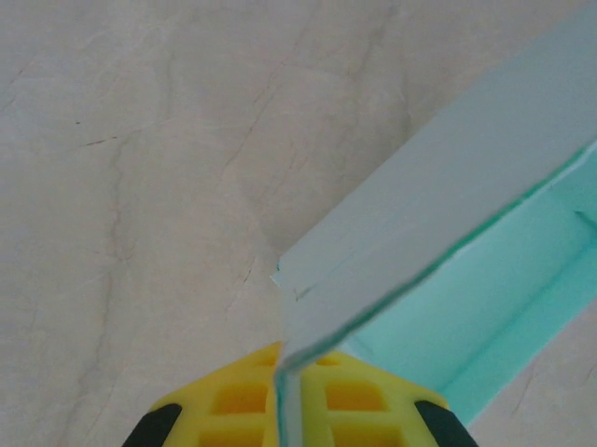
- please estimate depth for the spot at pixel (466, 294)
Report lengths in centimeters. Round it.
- Close to 21 centimeters.
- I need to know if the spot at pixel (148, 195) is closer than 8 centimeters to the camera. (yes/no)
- No
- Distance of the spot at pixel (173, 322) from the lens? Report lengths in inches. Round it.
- Roughly 8 inches.
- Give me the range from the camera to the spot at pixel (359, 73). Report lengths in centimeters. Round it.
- The camera is 22 centimeters from the spot at pixel (359, 73).
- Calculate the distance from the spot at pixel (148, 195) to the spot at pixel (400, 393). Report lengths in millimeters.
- 181 millimeters
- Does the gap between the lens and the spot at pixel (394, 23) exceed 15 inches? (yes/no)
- No
